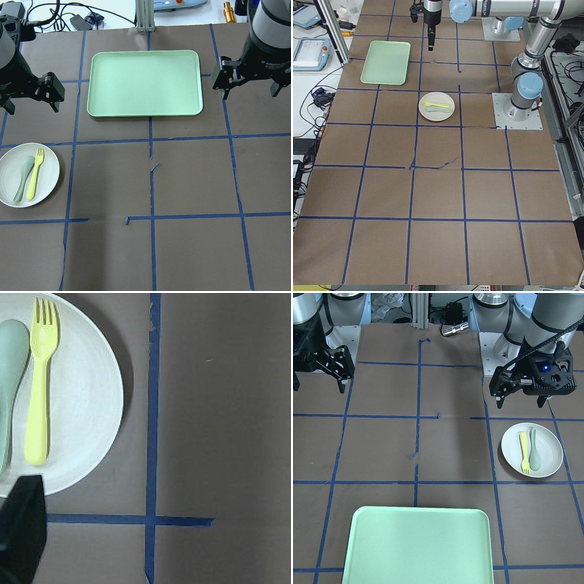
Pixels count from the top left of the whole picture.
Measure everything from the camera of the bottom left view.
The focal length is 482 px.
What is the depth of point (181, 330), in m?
0.445
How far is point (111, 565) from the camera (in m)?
0.493
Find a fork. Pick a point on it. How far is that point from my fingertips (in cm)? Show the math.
Where the fingertips would meet: pixel (188, 487), depth ≈ 15.9 cm
Fork: pixel (37, 382), depth ≈ 44.0 cm
Ahead = object depth − fingertip depth = 44.0 − 15.9 = 28.1 cm
Right of the fingertips ≈ -11.7 cm
Down from the fingertips ≈ -2.8 cm
Straight-line distance = √(ahead² + right² + down²) = √(28.1² + (-11.7)² + (-2.8)²) = 30.6 cm
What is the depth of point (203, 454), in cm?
46.7
